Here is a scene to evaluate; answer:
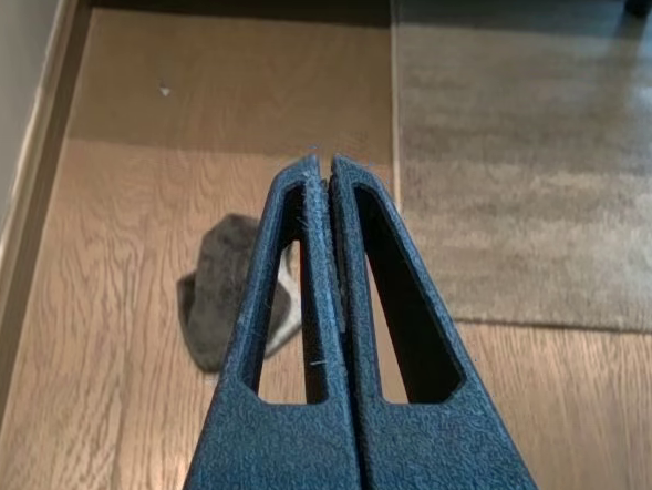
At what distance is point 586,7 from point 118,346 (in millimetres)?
761

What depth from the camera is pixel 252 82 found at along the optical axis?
911 millimetres

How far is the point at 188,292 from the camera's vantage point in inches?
30.68

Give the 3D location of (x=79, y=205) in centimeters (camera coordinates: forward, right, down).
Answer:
(81.4, -28.7, -4.5)

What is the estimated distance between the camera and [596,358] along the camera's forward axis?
80.9 centimetres

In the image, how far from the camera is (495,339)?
805 mm

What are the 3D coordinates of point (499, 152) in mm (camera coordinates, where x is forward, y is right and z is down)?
(895, 207, -112)

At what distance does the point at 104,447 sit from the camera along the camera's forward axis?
2.328ft

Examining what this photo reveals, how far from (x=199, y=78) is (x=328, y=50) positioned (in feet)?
0.565

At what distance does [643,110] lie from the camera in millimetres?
946

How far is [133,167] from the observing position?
0.843 metres

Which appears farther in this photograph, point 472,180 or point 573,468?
point 472,180

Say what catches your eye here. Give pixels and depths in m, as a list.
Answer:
- cloth (217, 300): 0.745 m

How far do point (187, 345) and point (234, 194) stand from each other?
18.9cm

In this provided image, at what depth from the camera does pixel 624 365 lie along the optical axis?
809mm

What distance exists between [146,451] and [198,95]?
1.420 ft

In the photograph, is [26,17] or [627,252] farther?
[627,252]

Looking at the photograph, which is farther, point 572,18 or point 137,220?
point 572,18
